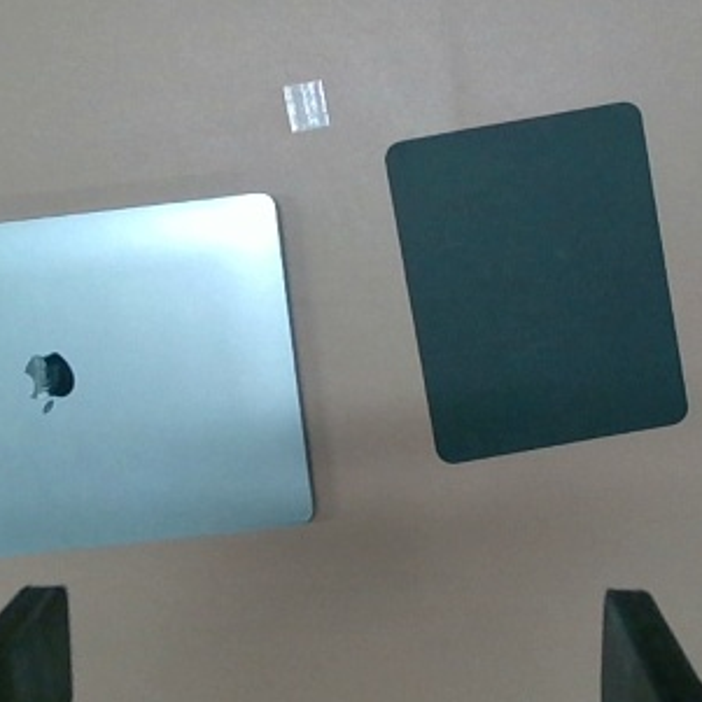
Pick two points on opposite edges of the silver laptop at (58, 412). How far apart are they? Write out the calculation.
True size ≈ 20.8 cm
Endpoints: (37, 221), (74, 545)
Size in the image = sqrt((74 - 37)^2 + (545 - 221)^2) = 326 px
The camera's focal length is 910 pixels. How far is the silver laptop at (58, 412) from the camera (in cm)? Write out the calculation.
Distance = focal length * true size / size in the image = 910 * 20.8 / 326 = 58.1 cm
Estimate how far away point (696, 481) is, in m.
0.582
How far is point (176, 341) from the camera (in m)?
0.568
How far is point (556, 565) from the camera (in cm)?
58.5
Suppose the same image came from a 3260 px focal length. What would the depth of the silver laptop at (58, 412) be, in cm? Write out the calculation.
Distance = focal length * true size / size in the image = 3260 * 20.8 / 326 = 208.0 cm
